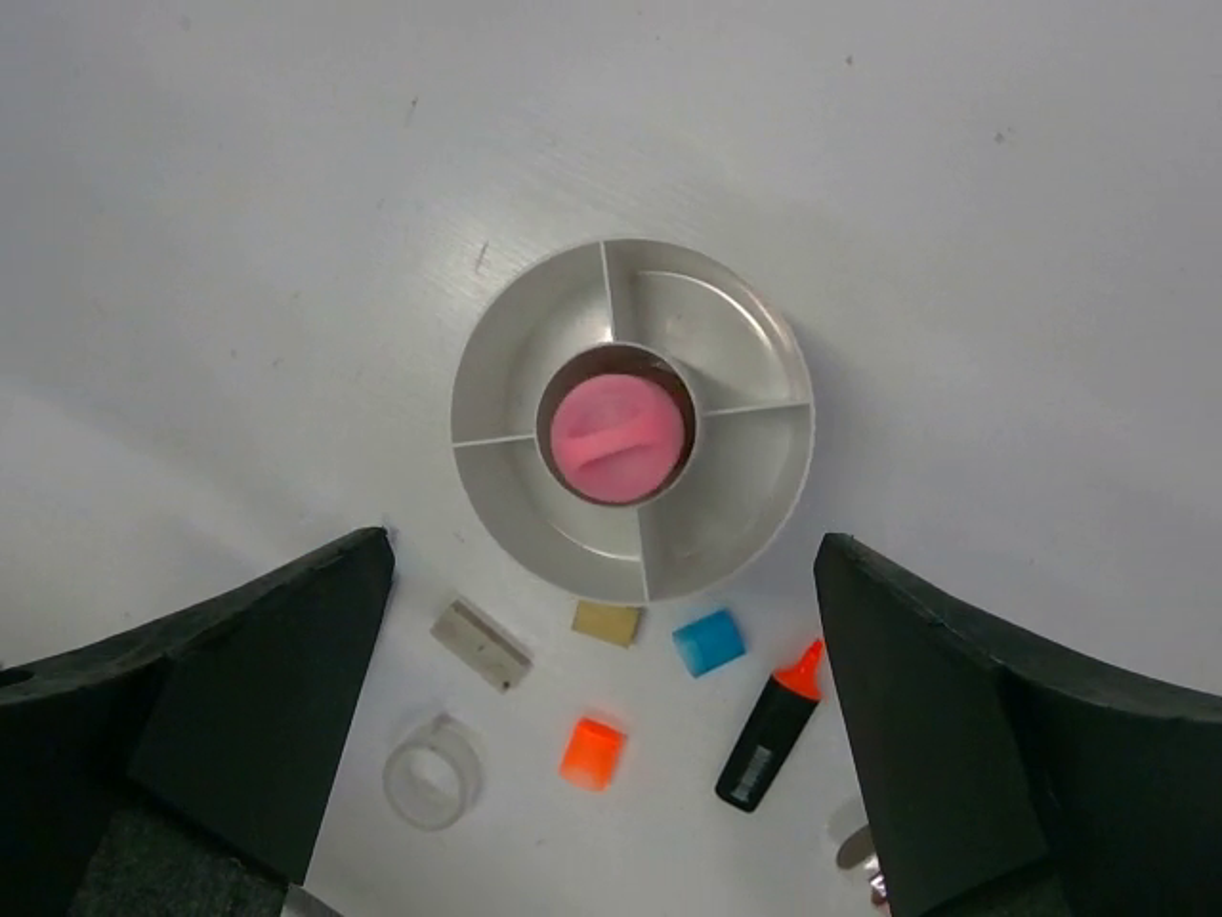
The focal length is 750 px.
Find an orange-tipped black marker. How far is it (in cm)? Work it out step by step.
Location: (791, 696)
Endpoints: (752, 708), (797, 734)
Size in the image = sqrt((797 - 752)^2 + (734 - 708)^2) = 52 px
Real size: about 2.5 cm
Distance = focal length * real size / size in the image = 750 * 2.5 / 52 = 36.1 cm
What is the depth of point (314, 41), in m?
0.397
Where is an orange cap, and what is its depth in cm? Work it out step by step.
Location: (592, 755)
Endpoints: (580, 787), (604, 724)
Size in the image = sqrt((604 - 580)^2 + (787 - 724)^2) = 67 px
Real size: about 3.6 cm
Distance = focal length * real size / size in the image = 750 * 3.6 / 67 = 40.3 cm
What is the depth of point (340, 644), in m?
0.126
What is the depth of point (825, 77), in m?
0.363
